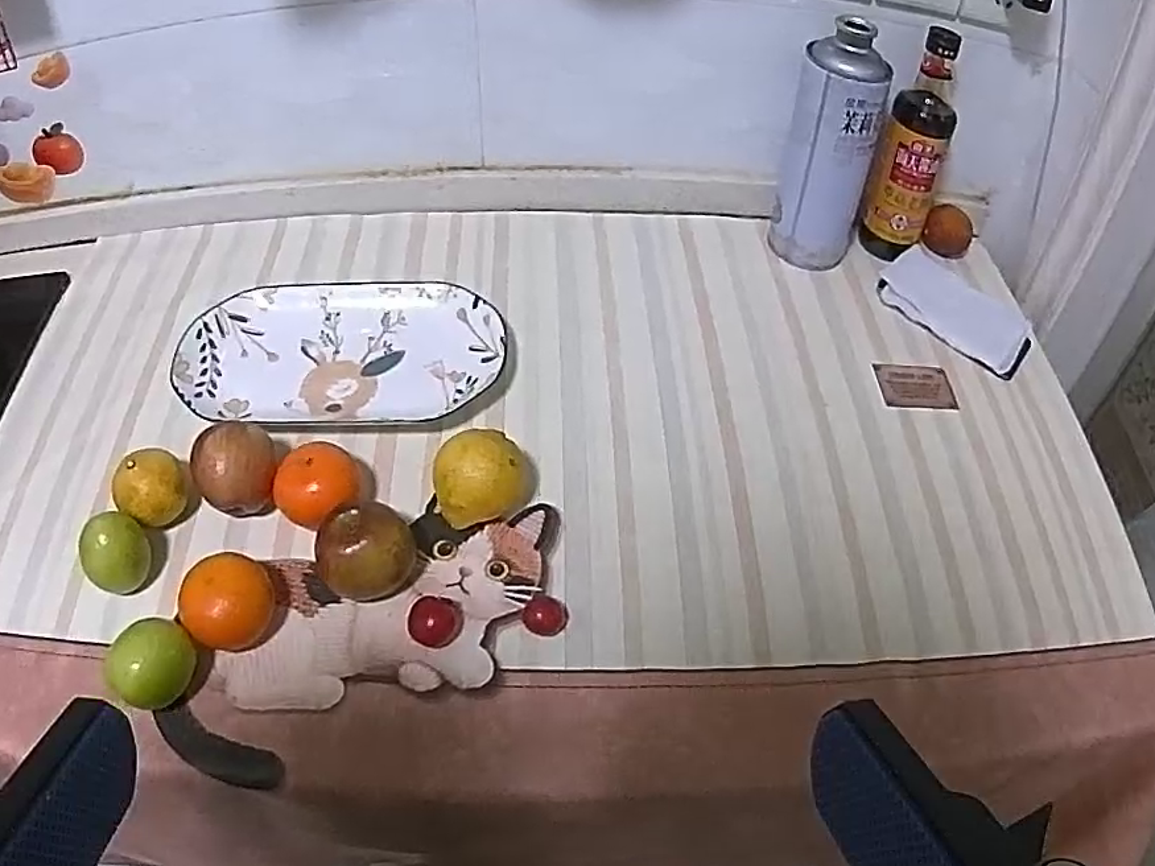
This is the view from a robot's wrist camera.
If the arms must not cross, with one working from the image's left and the other from its right, which object goes to the left arm, the yellow citrus or the sauce bottle at <908, 170>?
Answer:
the yellow citrus
If the wrist camera were aimed at the reddish apple, which way should it pan to aim at the sauce bottle at <908, 170>, right or left?
Answer:
right
If the yellow citrus were packed so it is in the same image column as the orange at <225, 602>, would that mean pushing it left?
Answer:
yes
If this photo were cropped to just its right half, would most of the reddish apple survive the crop?
Answer:
no
